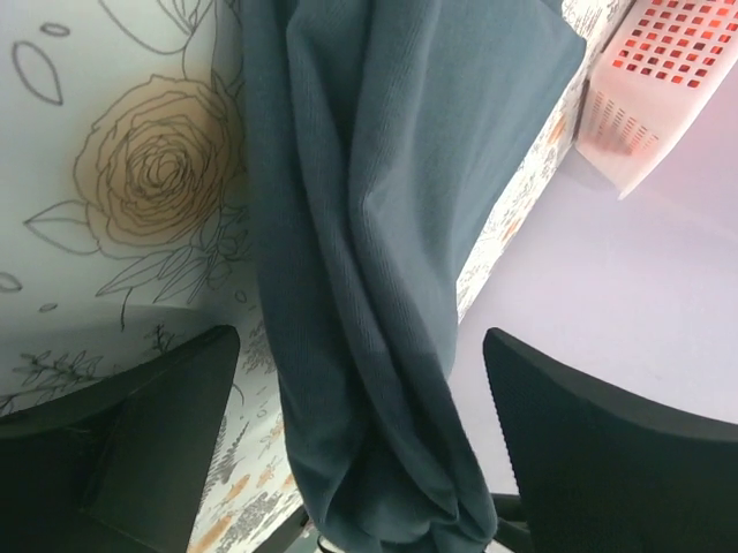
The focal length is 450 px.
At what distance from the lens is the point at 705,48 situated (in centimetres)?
39.8

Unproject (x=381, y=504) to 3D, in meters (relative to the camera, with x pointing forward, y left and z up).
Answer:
(0.137, -0.006, -0.068)

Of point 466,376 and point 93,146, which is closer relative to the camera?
point 93,146

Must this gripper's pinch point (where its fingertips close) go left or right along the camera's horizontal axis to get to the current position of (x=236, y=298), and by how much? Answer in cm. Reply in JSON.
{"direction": "left", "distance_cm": 3.8}

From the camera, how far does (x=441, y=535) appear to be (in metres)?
0.14

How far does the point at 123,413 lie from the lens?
0.265 ft

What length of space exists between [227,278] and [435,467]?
0.08 metres

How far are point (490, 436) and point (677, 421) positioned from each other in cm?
82.8

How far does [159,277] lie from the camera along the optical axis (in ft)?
0.36

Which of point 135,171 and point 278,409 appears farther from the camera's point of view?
point 278,409

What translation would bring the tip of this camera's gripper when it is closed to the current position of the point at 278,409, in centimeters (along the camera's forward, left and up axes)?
(9.3, 4.2, -5.1)

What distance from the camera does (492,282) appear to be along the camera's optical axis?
80.3 cm

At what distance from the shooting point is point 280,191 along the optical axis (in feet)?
0.33

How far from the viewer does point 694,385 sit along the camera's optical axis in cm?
70.5

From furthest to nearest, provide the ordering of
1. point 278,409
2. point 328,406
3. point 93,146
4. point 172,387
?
point 278,409
point 328,406
point 172,387
point 93,146

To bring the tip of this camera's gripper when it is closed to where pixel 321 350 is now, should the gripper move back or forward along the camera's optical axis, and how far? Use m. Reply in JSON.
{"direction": "back", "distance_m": 0.033}

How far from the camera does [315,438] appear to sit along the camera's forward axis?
0.416 ft

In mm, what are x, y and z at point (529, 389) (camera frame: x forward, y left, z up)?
(107, -40, -26)

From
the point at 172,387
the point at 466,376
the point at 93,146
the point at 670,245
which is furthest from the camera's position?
the point at 466,376

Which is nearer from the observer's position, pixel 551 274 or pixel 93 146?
pixel 93 146

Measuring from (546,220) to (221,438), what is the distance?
69.8 centimetres

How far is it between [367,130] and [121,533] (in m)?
0.09

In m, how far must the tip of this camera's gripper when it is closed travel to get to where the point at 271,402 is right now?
0.10

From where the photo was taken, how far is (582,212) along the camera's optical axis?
0.74 m

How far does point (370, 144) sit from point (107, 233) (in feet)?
0.19

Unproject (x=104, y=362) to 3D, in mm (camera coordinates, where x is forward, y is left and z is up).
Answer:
(111, 63, -20)

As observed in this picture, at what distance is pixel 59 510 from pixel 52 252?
45 millimetres
